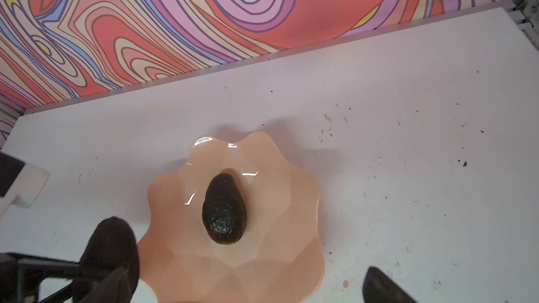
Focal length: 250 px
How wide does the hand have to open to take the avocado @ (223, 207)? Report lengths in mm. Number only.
57
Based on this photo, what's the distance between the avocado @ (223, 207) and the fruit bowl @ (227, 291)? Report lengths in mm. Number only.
98
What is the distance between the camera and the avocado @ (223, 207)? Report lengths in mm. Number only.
323
